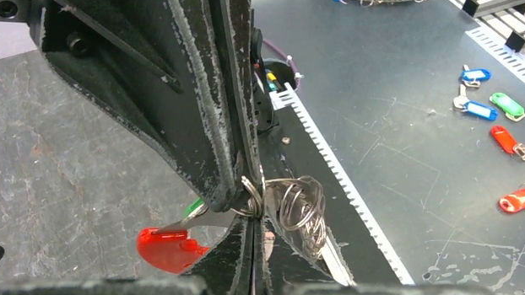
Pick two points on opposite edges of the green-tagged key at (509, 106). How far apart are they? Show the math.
Actual span ≈ 5.3 cm
Opposite edges: (495, 92), (521, 118)
Span in the image = √((521 - 495)² + (118 - 92)²) = 37 px
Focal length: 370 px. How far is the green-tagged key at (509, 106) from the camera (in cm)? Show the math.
Distance from the camera = focal length × actual span / span in the image = 370 × 5.3 / 37 = 53.0 cm
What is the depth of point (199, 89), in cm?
9.6
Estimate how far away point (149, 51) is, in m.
0.10
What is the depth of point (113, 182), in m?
0.50
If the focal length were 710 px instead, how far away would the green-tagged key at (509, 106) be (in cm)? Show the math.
Distance from the camera = focal length × actual span / span in the image = 710 × 5.3 / 37 = 101.7 cm
